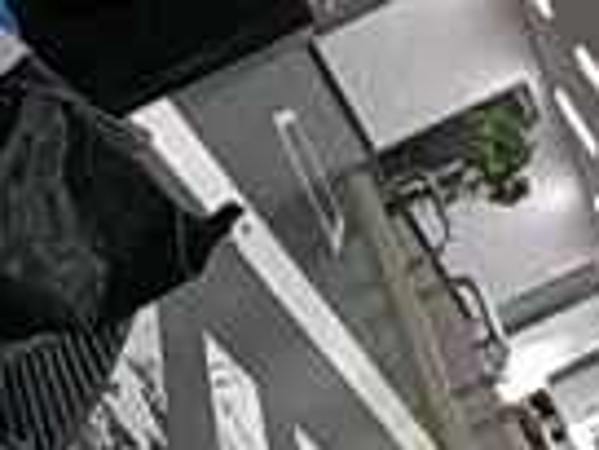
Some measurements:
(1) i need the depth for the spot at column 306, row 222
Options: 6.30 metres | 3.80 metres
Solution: 6.30 metres
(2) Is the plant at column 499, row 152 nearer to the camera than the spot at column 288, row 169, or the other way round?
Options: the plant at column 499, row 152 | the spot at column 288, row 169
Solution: the spot at column 288, row 169
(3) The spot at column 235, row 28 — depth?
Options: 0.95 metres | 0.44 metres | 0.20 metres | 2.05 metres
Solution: 2.05 metres
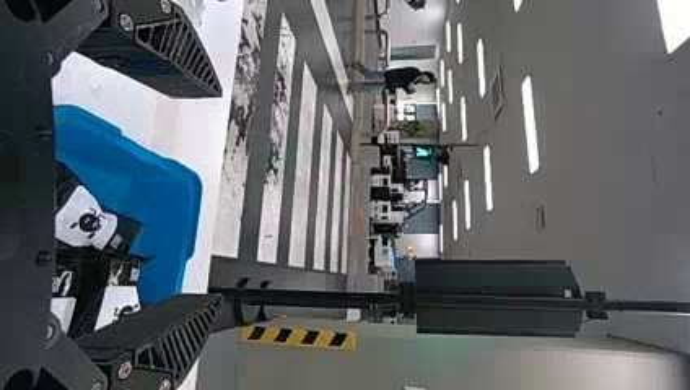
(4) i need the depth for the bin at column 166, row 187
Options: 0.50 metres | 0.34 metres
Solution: 0.50 metres
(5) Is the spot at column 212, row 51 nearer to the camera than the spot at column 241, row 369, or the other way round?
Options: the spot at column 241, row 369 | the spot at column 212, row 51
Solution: the spot at column 212, row 51
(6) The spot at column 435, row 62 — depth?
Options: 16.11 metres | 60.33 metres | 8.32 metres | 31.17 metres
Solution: 8.32 metres
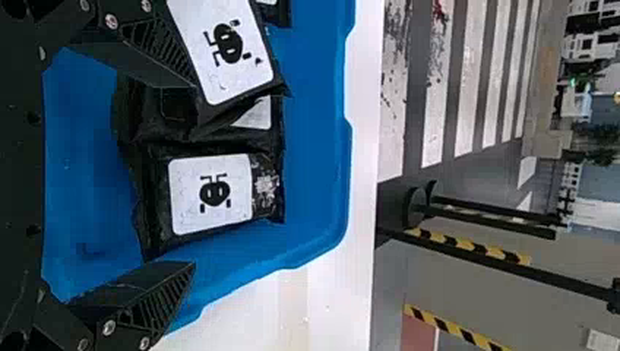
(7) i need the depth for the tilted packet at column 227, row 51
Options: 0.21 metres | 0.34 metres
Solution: 0.21 metres
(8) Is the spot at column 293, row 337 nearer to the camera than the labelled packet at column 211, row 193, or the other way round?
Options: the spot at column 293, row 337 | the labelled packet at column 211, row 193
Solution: the labelled packet at column 211, row 193
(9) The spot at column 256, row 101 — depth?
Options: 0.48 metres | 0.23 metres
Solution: 0.23 metres
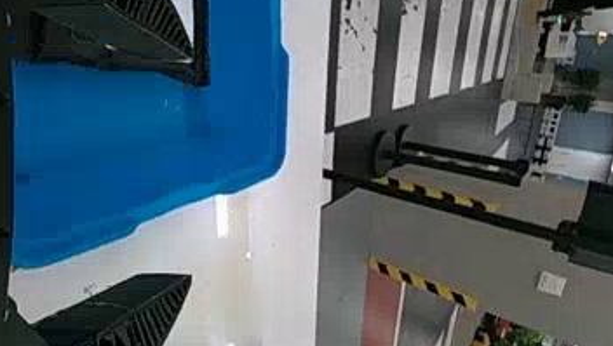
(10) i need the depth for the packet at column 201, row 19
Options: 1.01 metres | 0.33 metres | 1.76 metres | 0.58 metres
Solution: 0.33 metres
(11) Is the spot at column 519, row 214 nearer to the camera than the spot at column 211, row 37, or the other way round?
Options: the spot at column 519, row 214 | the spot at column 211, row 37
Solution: the spot at column 211, row 37
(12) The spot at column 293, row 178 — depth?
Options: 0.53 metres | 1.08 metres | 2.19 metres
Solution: 0.53 metres
